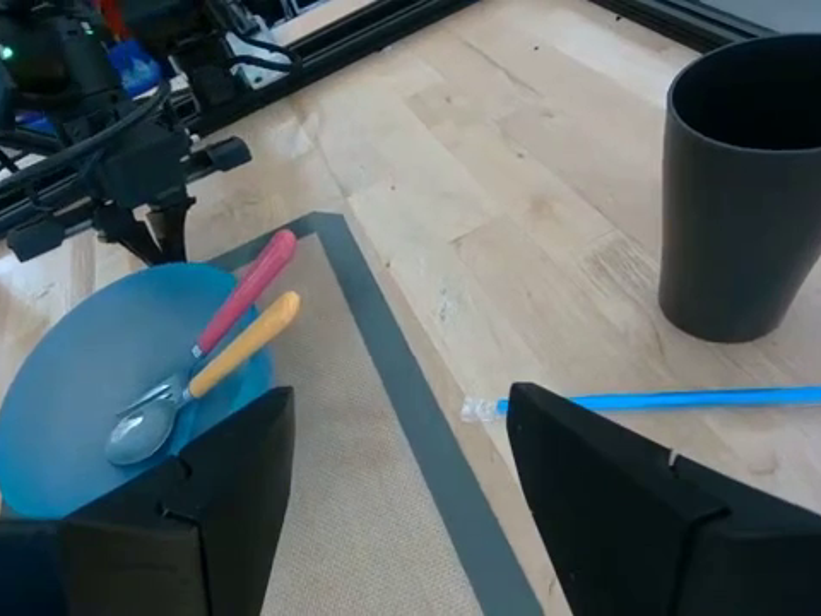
Moving forward 200 mm along where it's aimed, does the hand stay short of the blue handle? No.
Moving forward 400 mm along where it's aimed, does the hand stay short of the utensil at column 141, row 433? No.
How far does the utensil at column 141, row 433 sit to either side of the jaws (mm)? left 142
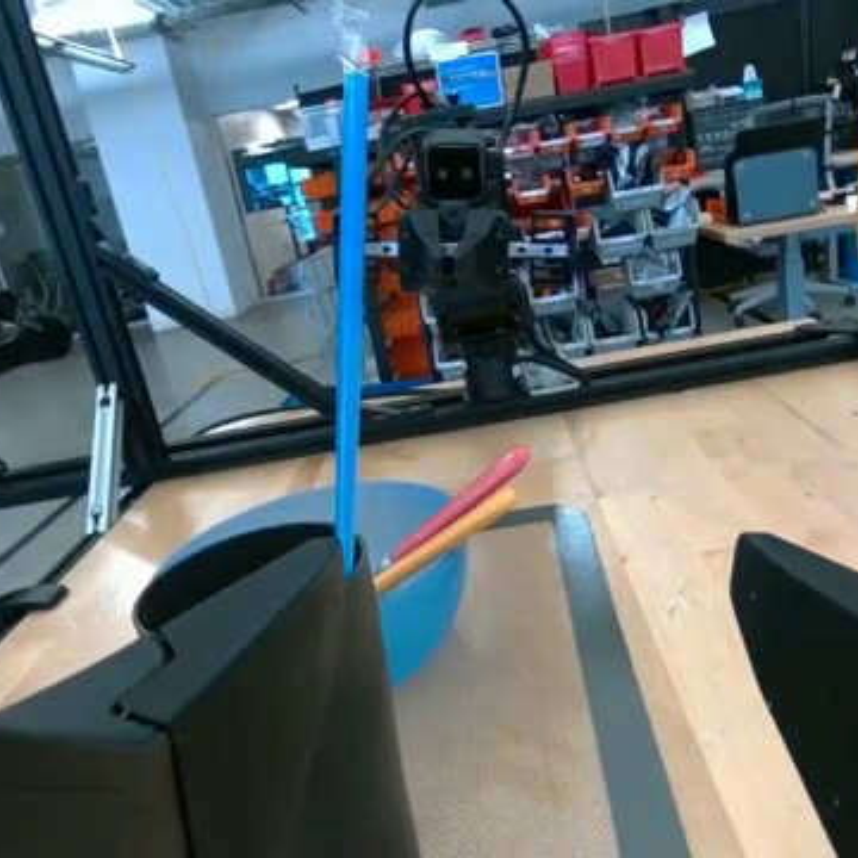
Moving forward 100 mm along where it's aimed, does the hand stay short of the orange handle at column 496, row 504? Yes.
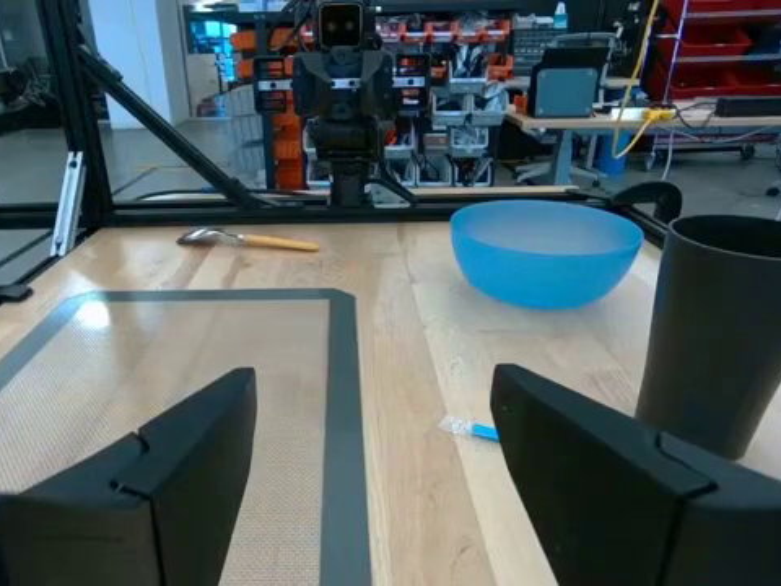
Moving forward 300 mm along where it's aimed, does the hand stay short of the black cup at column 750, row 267? No.
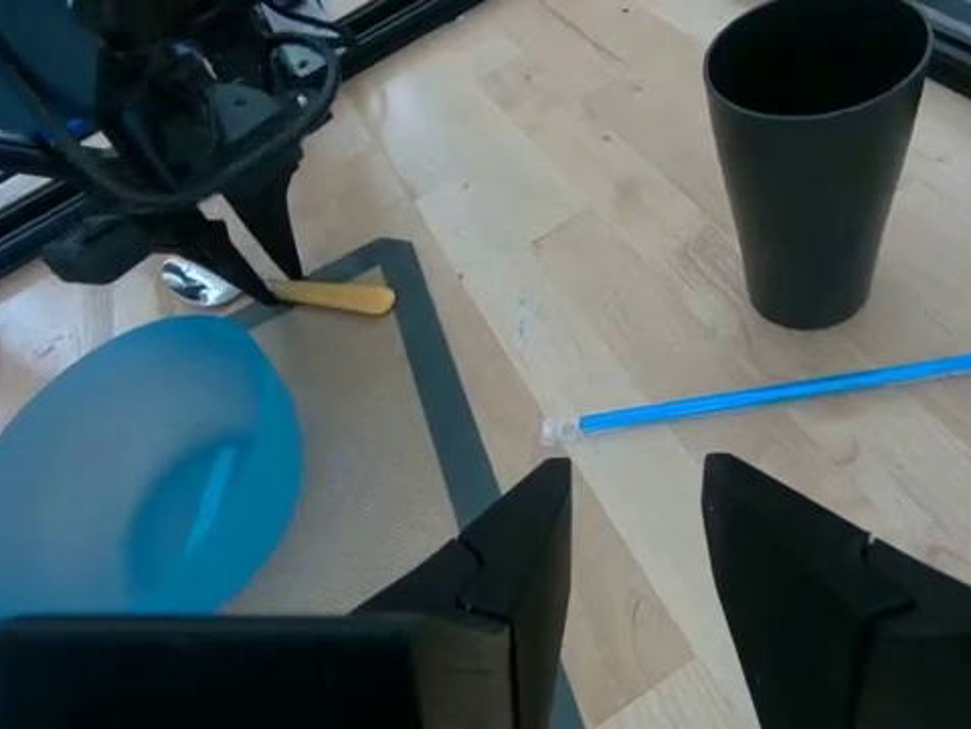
Moving forward 100 mm along where it's aimed, does the hand stay short of the blue bowl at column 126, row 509? Yes.
